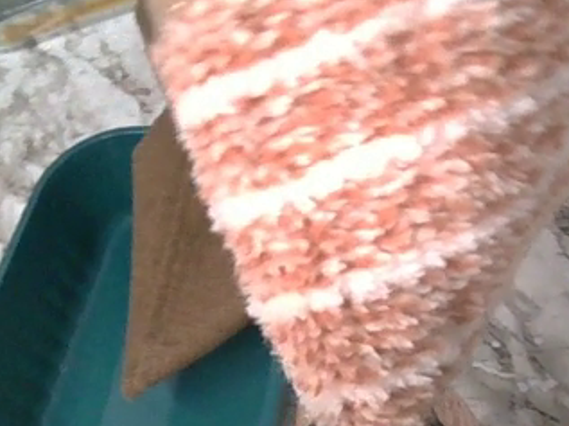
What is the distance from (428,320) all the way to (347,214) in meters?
0.016

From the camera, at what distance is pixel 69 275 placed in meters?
0.440

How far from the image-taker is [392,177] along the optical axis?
0.078m

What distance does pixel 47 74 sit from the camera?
0.588 m

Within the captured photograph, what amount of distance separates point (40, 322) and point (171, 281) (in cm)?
10.0

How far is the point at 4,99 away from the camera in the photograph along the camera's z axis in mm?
581

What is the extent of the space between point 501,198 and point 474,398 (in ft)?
0.998

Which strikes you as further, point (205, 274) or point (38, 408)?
point (38, 408)

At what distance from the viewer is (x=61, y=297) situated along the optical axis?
0.432 meters

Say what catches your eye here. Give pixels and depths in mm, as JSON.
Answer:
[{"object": "dark teal storage basket", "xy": [13, 405], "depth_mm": 391}, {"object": "fluffy pink-and-white striped cloth", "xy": [424, 135], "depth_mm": 76}]

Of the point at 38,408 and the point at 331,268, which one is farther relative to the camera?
the point at 38,408

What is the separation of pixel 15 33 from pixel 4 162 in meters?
0.135

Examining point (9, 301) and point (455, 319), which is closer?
point (455, 319)

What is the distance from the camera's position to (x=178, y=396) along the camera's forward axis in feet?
1.301

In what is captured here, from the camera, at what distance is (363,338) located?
0.271 ft

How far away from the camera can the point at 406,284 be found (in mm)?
80

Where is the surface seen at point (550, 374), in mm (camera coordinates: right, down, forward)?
(141, 85, 354)

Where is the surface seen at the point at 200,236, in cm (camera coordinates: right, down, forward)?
(-4.2, 1.3, 37.3)
